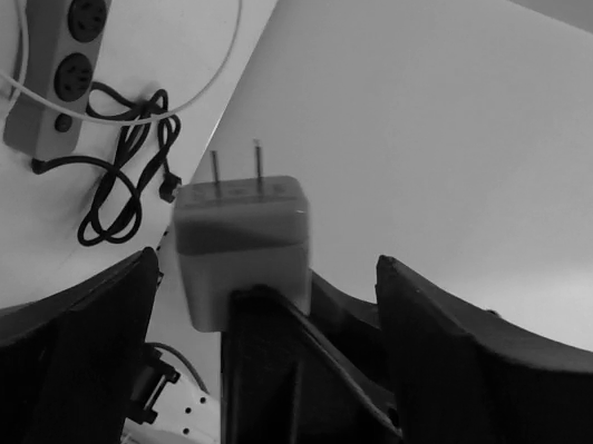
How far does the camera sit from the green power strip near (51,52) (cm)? 28.6 centimetres
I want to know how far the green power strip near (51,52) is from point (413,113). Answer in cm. 61.5 centimetres
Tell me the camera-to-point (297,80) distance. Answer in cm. 79.2 centimetres
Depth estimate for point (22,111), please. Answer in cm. 30.2 centimetres
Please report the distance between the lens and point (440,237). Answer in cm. 76.1 centimetres
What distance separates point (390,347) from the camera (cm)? 12.7 centimetres
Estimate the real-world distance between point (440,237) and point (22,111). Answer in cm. 64.6 centimetres
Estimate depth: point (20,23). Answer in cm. 28.0 centimetres
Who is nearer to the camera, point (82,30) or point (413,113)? Point (82,30)
